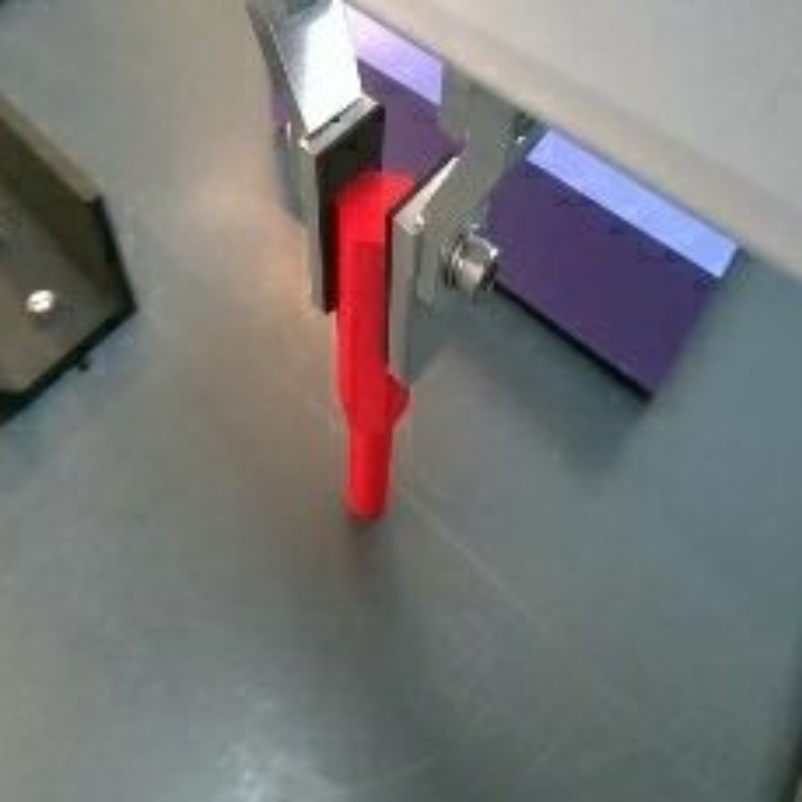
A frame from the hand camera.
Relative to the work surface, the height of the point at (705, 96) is 15 centimeters.
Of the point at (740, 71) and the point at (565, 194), the point at (565, 194) is lower.
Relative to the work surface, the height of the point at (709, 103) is 15 centimeters.
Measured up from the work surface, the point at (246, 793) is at 0 centimeters.
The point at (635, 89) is 15 centimeters above the work surface.
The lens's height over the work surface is 18 centimeters.
